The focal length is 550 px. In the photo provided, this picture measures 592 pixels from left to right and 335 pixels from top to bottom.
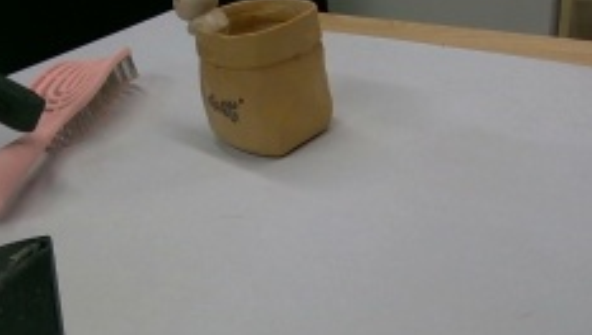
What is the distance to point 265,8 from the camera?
1.182ft

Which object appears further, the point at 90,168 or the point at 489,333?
the point at 90,168

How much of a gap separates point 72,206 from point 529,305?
0.257 metres

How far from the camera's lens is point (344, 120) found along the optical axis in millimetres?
368

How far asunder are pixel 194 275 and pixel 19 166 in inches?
6.44

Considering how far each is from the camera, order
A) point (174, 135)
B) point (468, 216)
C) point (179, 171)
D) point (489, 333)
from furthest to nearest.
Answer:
1. point (174, 135)
2. point (179, 171)
3. point (468, 216)
4. point (489, 333)

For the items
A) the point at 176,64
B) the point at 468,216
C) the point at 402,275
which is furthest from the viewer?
the point at 176,64

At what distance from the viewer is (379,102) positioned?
381 millimetres

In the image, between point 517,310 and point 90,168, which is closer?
point 517,310

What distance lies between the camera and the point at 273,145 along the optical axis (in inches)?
13.03

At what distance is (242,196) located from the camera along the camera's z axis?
30.6cm

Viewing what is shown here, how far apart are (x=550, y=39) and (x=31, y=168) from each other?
41.6 cm

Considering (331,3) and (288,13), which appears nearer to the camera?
(288,13)

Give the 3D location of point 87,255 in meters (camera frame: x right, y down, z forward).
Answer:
(-0.109, 0.046, 0.283)

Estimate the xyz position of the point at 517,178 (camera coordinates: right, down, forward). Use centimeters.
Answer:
(11.0, 0.6, 27.8)

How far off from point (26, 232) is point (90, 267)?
0.068m

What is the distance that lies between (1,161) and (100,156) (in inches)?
2.60

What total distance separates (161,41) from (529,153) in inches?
17.18

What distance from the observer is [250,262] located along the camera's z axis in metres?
0.255

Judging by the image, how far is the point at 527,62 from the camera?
0.398 meters

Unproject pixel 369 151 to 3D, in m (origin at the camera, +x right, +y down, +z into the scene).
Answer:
(0.043, -0.009, 0.327)

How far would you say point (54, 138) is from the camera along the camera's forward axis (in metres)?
0.424

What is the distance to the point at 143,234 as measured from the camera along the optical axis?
0.955ft
